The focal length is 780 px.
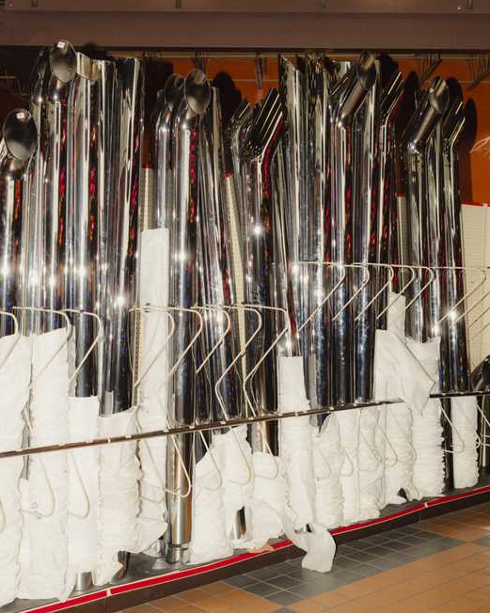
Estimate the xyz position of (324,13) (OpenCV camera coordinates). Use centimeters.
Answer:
(54, -202, 542)

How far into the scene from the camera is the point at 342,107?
4.04m

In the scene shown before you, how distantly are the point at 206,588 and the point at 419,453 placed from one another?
163 cm

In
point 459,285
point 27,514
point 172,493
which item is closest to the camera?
point 27,514

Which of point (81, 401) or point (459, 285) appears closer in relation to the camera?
point (81, 401)

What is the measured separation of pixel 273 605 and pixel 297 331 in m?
1.31

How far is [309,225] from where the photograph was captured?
4003mm

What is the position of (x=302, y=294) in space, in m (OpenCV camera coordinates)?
(0.29, -0.06, 3.98)

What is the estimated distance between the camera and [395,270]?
451 centimetres

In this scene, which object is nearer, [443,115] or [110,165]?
[110,165]

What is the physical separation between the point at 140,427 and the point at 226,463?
443mm

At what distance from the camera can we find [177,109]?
11.2 ft

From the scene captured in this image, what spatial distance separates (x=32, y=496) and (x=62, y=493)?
4.3 inches

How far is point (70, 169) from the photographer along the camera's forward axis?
3.14 metres

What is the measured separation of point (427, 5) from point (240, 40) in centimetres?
131

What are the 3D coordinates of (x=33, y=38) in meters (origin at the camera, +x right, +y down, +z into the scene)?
(-1.50, -1.90, 5.56)

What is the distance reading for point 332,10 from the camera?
5.38 m

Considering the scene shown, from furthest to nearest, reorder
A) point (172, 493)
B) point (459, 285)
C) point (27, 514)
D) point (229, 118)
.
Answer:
point (459, 285), point (229, 118), point (172, 493), point (27, 514)

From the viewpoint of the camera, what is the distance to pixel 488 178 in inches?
293

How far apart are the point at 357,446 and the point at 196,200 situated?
1531mm

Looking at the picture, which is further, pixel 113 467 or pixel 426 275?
pixel 426 275

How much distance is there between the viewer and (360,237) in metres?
4.17

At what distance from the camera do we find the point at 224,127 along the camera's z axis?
12.8 ft
